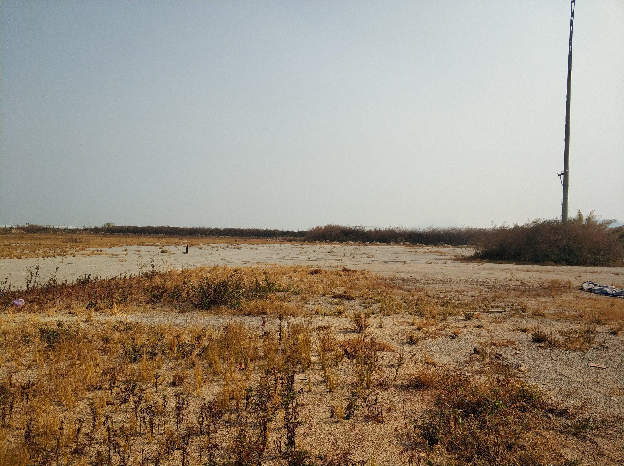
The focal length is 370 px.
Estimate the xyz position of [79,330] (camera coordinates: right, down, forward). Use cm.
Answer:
(-495, 209, 783)

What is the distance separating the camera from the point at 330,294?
14844 mm

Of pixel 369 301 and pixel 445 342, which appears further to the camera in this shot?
pixel 369 301

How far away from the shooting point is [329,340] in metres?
7.55

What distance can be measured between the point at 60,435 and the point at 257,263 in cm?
2317

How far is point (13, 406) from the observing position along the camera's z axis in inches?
173

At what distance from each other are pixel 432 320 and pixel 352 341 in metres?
3.35

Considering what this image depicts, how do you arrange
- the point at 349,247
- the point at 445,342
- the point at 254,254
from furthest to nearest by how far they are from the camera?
the point at 349,247
the point at 254,254
the point at 445,342

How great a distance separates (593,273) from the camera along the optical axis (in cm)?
2241

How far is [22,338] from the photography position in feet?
24.1

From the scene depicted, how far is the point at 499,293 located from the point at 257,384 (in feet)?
41.3

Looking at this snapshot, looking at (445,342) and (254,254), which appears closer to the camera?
(445,342)

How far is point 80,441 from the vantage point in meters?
3.91

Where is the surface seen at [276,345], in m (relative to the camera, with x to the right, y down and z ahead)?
(-0.69, 2.22, 7.25)

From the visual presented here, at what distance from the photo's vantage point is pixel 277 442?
12.9 ft

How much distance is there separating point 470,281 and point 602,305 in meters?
6.72

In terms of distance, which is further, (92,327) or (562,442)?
(92,327)

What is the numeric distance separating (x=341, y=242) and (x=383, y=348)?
70442mm

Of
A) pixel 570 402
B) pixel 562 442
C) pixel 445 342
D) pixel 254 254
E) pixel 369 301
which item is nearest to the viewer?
pixel 562 442

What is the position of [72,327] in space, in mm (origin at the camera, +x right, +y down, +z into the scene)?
(-5456, 2145, 8375)

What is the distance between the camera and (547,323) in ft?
32.8

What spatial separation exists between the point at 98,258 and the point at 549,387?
94.5 ft

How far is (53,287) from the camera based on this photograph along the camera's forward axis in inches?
489
